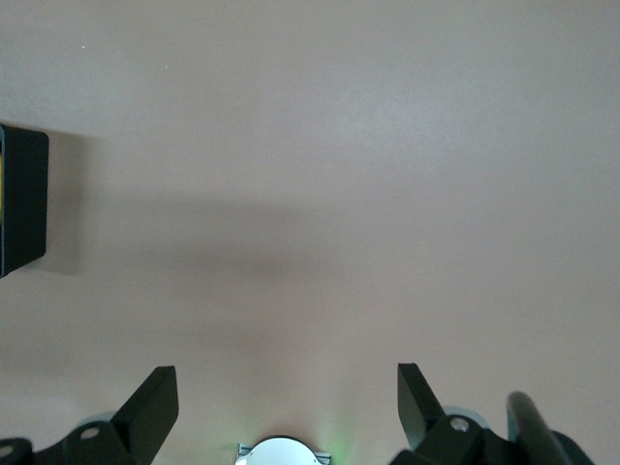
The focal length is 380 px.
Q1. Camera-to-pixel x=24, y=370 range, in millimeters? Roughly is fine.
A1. 736 mm

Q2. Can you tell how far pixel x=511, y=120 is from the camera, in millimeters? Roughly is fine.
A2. 601 mm

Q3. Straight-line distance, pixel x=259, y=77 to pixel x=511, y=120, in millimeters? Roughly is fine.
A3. 414 mm

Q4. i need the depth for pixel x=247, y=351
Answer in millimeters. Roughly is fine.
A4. 706 mm

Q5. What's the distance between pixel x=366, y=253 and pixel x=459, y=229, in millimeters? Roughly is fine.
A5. 164 mm

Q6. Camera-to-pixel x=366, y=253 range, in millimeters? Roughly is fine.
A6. 657 mm

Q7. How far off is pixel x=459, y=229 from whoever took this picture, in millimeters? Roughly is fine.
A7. 641 mm

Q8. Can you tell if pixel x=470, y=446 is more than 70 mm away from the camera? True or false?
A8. True

